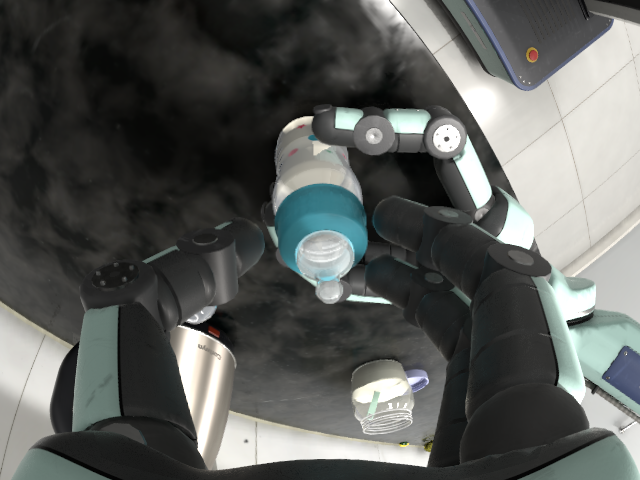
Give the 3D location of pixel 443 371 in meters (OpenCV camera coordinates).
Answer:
(0.224, 0.239, 0.524)

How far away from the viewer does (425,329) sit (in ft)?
0.411

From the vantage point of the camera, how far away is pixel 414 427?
2.534 ft

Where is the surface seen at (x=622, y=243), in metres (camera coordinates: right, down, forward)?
(2.025, 0.023, 1.490)

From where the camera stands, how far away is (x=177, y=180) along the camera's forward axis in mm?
243

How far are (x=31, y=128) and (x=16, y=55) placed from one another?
0.221ft

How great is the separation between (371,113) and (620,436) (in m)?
2.121

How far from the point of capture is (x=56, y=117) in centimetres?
18.8

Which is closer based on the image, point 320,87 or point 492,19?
point 320,87

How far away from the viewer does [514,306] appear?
0.213 ft

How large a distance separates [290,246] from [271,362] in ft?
1.144

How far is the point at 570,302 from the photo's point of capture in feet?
0.735

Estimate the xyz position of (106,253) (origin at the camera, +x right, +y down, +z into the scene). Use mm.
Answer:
(-222, 14, 285)

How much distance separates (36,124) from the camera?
0.187m

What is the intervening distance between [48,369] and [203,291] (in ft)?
1.587

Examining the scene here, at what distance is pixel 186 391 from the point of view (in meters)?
0.283

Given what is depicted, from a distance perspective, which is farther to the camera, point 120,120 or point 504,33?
point 504,33

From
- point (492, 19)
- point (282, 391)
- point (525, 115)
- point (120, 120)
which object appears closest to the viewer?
point (120, 120)

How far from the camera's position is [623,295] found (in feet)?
4.446

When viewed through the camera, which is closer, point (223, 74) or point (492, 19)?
point (223, 74)

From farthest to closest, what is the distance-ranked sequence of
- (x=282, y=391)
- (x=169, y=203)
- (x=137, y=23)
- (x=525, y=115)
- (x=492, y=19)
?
(x=525, y=115) > (x=492, y=19) > (x=282, y=391) > (x=169, y=203) > (x=137, y=23)

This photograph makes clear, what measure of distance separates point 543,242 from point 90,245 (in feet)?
6.646

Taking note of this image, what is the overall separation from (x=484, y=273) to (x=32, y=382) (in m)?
0.568
